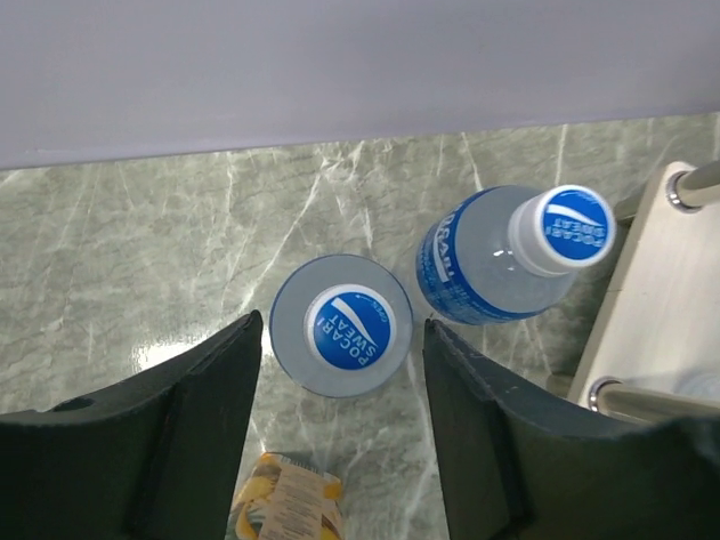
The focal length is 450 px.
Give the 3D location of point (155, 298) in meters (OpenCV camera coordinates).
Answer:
(-0.154, 0.022, 0.336)

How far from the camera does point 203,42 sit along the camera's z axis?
0.793ft

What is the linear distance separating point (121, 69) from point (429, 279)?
21.1 centimetres

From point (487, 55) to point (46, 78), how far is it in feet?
0.866

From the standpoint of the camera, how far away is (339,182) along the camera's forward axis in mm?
360

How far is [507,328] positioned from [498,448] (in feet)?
0.996

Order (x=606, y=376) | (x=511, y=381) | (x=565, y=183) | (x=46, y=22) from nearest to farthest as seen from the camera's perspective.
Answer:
(x=511, y=381) < (x=46, y=22) < (x=606, y=376) < (x=565, y=183)

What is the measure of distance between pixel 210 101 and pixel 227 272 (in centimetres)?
12.3

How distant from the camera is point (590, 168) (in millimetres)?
381

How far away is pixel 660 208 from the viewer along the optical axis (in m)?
0.312

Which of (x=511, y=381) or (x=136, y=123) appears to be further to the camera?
(x=136, y=123)

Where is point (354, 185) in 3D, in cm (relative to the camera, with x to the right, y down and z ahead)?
(-0.5, -6.8, 36.1)

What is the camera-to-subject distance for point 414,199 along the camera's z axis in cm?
36.4

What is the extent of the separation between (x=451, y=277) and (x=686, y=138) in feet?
1.101

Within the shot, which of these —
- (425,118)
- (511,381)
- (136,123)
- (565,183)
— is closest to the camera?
(511,381)

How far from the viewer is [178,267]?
34.0 centimetres

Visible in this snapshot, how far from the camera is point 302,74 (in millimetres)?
282

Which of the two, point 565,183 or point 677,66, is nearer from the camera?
point 677,66

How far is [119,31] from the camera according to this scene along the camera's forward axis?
0.226m

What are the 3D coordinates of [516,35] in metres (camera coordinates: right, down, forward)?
(0.094, -0.140, 0.267)

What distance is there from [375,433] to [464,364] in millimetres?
258

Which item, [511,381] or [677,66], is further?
[677,66]

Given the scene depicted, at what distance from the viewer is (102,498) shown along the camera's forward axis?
0.061 metres
